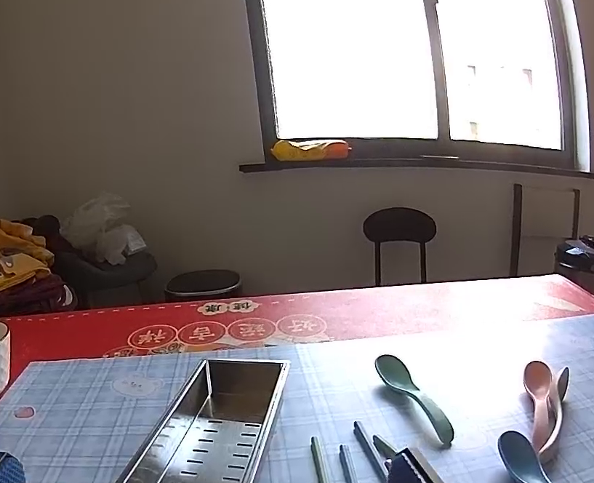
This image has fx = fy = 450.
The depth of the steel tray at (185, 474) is 33 centimetres.
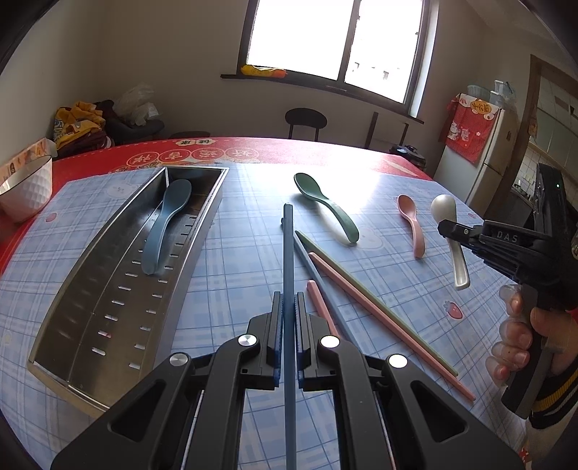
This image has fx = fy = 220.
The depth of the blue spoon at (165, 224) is 20 centimetres.
